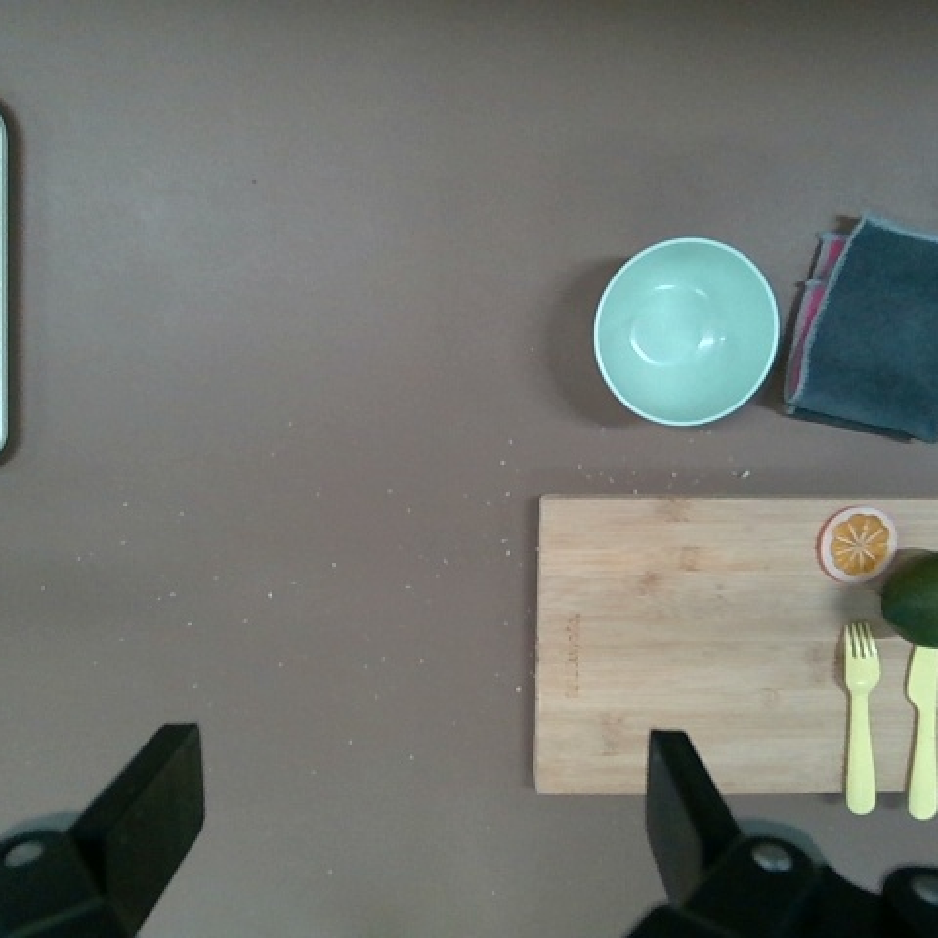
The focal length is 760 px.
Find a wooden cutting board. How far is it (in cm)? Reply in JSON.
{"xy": [692, 614], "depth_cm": 55.9}
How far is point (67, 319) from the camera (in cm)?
53.1
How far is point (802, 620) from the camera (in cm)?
56.0
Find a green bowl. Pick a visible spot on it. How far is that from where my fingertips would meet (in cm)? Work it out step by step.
Where the fingertips would meet: pixel (431, 747), depth ≈ 16.4 cm
Green bowl: pixel (686, 323), depth ≈ 51.8 cm
Forward = object depth - fingertip depth = 51.8 - 16.4 = 35.4 cm
Right of the fingertips ≈ 15.1 cm
Down from the fingertips ≈ -16.2 cm
Distance = √(forward² + right² + down²) = √(35.4² + 15.1² + (-16.2)²) = 41.8 cm
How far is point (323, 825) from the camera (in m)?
0.608
